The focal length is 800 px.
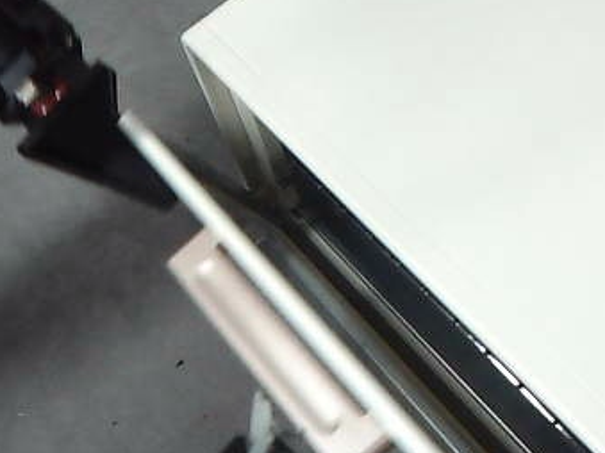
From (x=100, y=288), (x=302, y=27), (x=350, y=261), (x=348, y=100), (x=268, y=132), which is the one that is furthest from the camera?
(x=100, y=288)

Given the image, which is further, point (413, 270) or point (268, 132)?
point (268, 132)

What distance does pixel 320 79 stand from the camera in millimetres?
366

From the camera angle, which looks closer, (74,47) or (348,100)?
(348,100)

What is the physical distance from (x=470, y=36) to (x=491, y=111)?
0.133 feet

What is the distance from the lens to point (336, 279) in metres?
0.49

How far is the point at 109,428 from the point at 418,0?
1.054 ft

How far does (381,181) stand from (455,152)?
0.105 ft

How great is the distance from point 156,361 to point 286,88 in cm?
23.9

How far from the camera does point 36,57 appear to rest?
1.225ft

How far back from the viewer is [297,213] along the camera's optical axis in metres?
0.51

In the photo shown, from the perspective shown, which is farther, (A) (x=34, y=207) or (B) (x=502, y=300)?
(A) (x=34, y=207)

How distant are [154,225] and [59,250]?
0.07 metres

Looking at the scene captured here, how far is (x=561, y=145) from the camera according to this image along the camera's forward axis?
0.33 metres

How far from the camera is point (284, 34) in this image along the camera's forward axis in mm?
382

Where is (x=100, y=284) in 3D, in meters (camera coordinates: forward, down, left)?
(0.563, 0.041, 0.143)

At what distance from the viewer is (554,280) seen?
11.84 inches

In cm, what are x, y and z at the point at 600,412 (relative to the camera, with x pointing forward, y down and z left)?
(27.4, 6.3, -10.1)

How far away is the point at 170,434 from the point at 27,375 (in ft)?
0.38

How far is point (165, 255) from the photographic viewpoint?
0.57m

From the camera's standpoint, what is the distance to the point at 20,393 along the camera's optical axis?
0.53m

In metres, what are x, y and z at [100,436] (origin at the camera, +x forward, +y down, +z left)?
(0.508, 0.136, 0.131)

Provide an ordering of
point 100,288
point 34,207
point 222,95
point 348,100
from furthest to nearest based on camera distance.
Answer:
point 34,207, point 100,288, point 222,95, point 348,100
